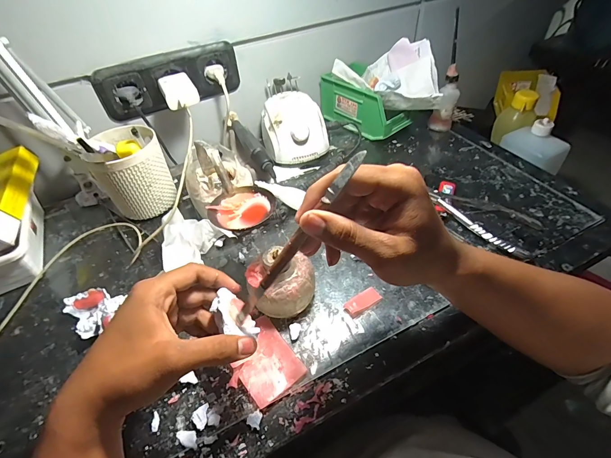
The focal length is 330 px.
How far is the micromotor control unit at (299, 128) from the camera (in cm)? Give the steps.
Opposite edges: (294, 91), (294, 165)
Physical size parallel to the image plane ~ 13.5 cm
Size in pixels = 165 - 91 = 74 px
Distance = focal length * physical size / size in pixels = 330 * 13.5 / 74 = 60.2 cm
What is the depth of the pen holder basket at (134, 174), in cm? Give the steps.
Opposite edges: (112, 128), (147, 219)
Physical size parallel to the image plane ~ 14.5 cm
Size in pixels = sqrt((147 - 112)**2 + (219 - 128)**2) = 97 px
Distance = focal length * physical size / size in pixels = 330 * 14.5 / 97 = 49.3 cm
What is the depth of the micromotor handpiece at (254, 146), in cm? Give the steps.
Opposite edges: (228, 115), (276, 180)
Physical size parallel to the image plane ~ 13.8 cm
Size in pixels = sqrt((276 - 228)**2 + (180 - 115)**2) = 81 px
Distance = focal length * physical size / size in pixels = 330 * 13.8 / 81 = 56.2 cm
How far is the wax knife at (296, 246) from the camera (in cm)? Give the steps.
Opposite edges: (363, 150), (237, 322)
Physical size parallel to the image plane ~ 16.4 cm
Size in pixels = sqrt((363 - 237)**2 + (322 - 150)**2) = 213 px
Distance = focal length * physical size / size in pixels = 330 * 16.4 / 213 = 25.4 cm
